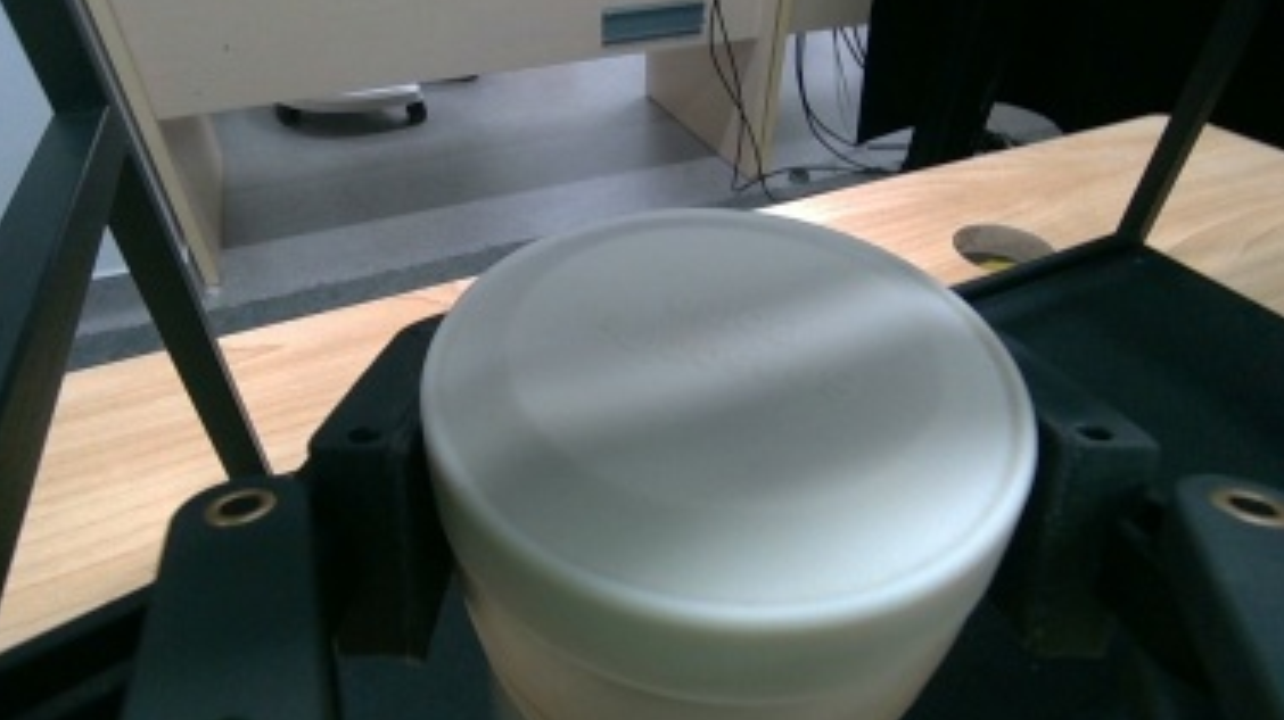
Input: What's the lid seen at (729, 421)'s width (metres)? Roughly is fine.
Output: I'd put it at 0.06 metres.
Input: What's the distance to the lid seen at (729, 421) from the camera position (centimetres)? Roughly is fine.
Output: The depth is 7 centimetres.
